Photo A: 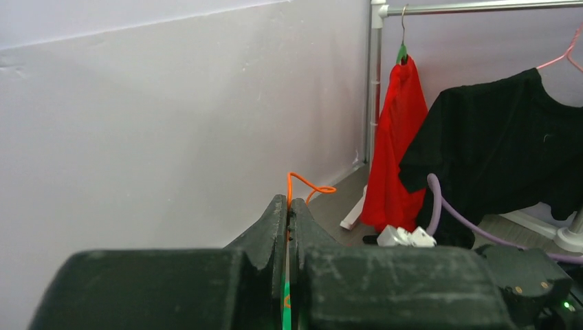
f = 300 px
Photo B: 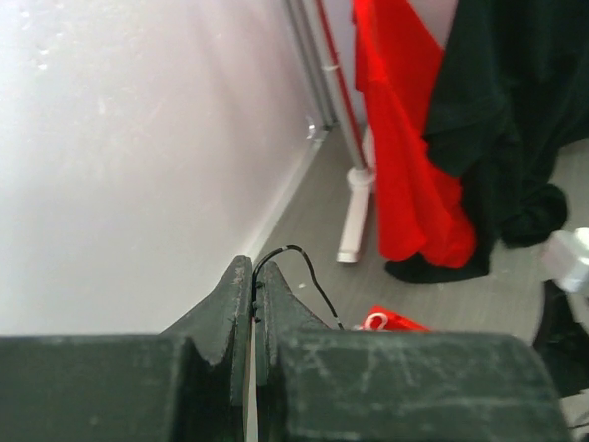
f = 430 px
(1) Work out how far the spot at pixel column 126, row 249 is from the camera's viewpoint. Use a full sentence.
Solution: The spot at pixel column 126, row 249 is at a depth of 55.2cm.
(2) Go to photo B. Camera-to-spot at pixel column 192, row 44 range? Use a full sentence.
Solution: As far as I can tell, the spot at pixel column 192, row 44 is 59.6cm from the camera.
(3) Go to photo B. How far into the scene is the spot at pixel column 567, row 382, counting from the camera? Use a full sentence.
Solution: The spot at pixel column 567, row 382 lies at roughly 36.0cm from the camera.
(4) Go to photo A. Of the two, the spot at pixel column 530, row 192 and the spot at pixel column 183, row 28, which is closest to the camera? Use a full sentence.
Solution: Checking the spot at pixel column 530, row 192 against the spot at pixel column 183, row 28, the one with less depth is the spot at pixel column 183, row 28.
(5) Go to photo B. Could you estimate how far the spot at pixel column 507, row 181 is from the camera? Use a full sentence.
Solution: The camera is separated from the spot at pixel column 507, row 181 by 55.3cm.
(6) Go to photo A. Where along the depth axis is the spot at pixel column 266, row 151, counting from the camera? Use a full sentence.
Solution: The photo places the spot at pixel column 266, row 151 at a depth of 80.5cm.
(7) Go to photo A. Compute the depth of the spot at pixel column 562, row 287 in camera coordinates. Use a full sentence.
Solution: Measured from the camera, the spot at pixel column 562, row 287 is 26.5cm away.
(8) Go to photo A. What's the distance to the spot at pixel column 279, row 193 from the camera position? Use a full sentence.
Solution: Along the camera's viewing axis, the spot at pixel column 279, row 193 is 89.6cm out.
